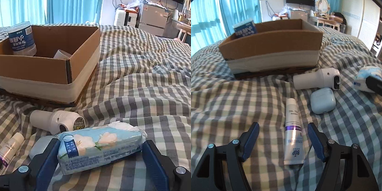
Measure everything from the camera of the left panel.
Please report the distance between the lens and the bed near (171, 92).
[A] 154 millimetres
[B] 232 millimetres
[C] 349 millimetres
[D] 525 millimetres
[B]
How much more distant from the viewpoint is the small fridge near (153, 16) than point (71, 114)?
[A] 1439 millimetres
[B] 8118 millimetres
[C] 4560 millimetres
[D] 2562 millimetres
[A]
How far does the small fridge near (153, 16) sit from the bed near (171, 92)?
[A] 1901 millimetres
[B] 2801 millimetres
[A]
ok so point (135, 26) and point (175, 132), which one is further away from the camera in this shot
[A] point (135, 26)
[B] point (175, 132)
[A]
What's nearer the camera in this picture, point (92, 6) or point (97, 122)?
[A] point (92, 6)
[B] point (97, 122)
[B]
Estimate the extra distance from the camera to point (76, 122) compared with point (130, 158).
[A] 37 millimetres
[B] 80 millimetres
[B]
